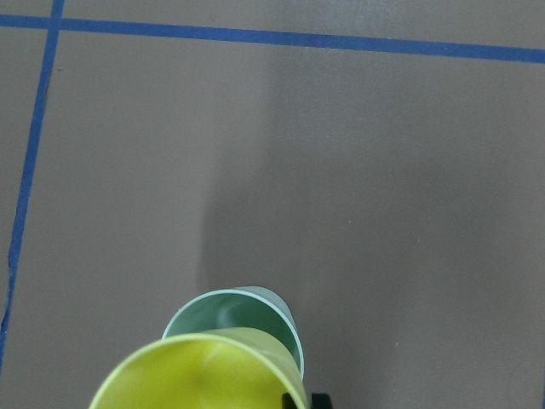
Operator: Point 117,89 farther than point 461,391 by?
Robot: 4.2 cm.
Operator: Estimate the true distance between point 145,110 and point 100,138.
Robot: 4.2 cm.
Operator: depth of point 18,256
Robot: 31.0 cm.
